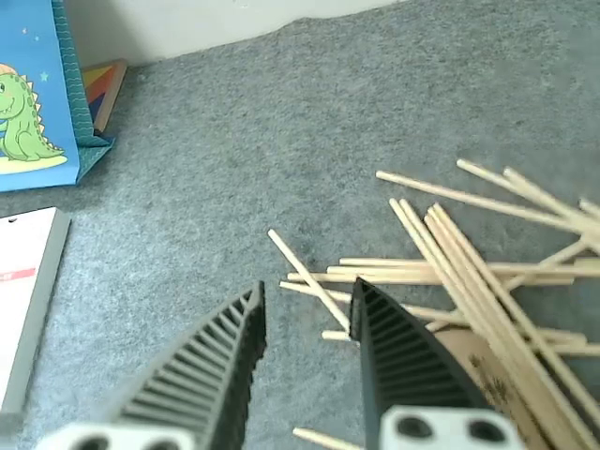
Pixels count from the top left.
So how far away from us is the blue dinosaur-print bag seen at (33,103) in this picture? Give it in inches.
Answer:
16.7
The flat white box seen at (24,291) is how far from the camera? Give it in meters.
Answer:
0.379
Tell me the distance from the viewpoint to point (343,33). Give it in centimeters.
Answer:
45.9
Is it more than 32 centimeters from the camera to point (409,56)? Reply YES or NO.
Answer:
YES
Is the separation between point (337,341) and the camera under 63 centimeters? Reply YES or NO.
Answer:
YES
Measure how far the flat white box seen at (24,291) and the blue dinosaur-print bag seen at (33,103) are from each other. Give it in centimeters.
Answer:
18.7
